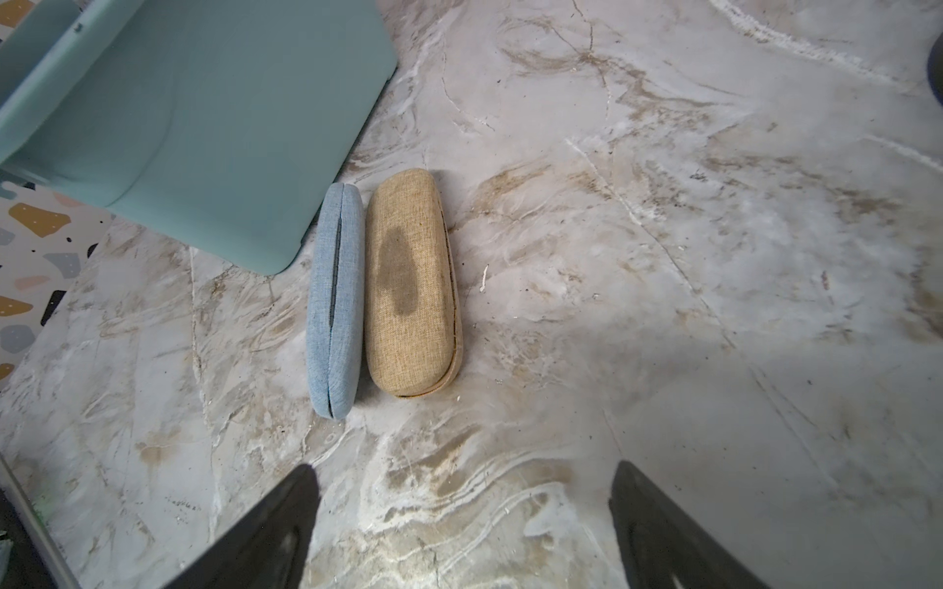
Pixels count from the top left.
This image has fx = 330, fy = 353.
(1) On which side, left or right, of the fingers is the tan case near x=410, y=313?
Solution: Left.
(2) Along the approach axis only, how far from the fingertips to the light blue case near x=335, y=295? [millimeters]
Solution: 121 mm.
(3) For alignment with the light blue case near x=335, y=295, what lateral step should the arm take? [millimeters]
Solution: Left by 82 mm.
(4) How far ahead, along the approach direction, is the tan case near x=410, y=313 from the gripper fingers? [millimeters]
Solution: 114 mm.
